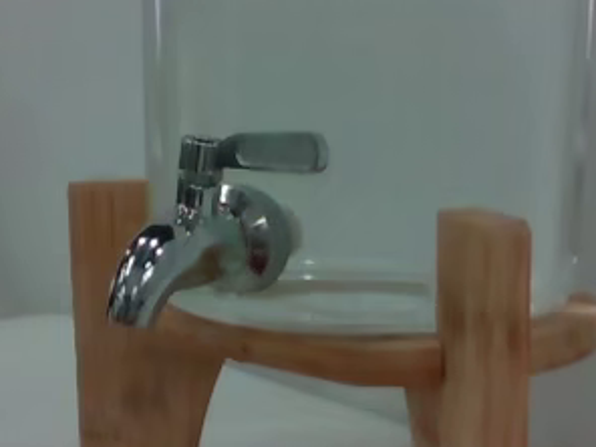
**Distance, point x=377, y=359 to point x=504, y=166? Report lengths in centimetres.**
7.1

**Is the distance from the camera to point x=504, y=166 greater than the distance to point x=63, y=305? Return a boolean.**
false

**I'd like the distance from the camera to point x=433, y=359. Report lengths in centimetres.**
36.0

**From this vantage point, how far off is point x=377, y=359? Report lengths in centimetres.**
36.1

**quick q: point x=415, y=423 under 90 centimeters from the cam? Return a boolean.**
true

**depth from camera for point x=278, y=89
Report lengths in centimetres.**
37.0

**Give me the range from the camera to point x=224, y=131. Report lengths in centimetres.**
37.7

